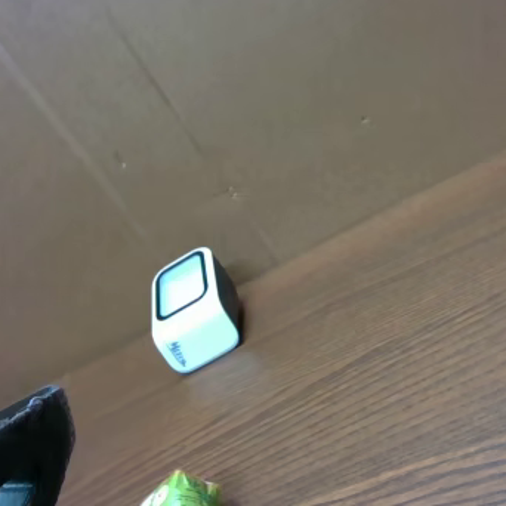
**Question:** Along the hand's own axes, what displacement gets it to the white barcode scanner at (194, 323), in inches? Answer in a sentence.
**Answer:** Go 4.8 in to the left, 9.1 in down and 14.4 in forward.

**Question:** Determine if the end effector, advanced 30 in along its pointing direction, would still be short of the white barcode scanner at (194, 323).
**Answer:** No.

